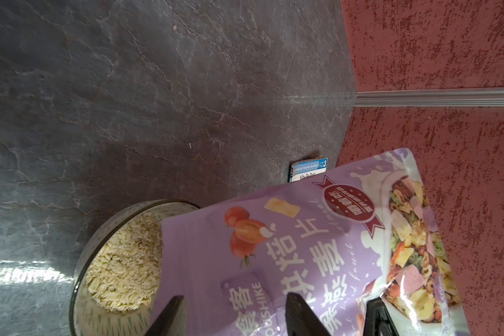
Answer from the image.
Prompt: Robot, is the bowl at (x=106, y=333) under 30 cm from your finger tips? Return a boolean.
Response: True

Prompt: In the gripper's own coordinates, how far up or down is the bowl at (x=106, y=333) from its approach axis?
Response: Down 7.0 cm

